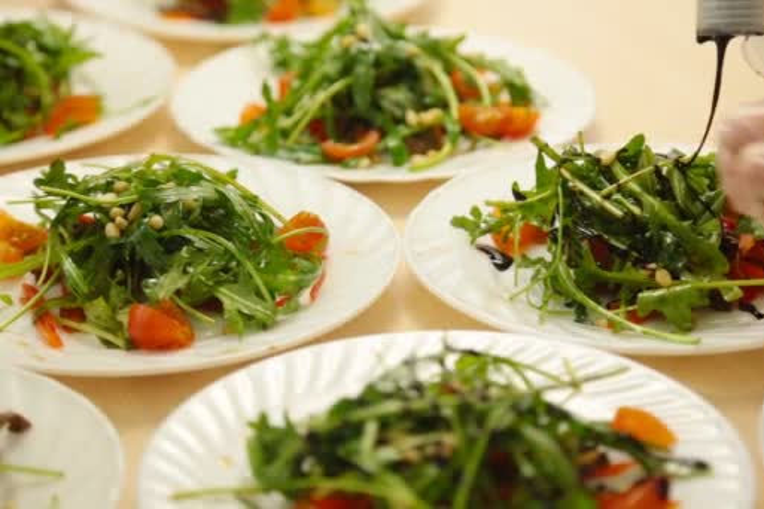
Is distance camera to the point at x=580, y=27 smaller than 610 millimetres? no
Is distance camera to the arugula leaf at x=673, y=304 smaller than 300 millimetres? no
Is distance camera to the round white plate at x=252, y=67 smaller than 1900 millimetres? yes
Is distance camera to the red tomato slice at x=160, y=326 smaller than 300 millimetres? no
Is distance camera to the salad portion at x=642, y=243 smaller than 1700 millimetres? yes
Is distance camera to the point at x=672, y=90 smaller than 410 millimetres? no
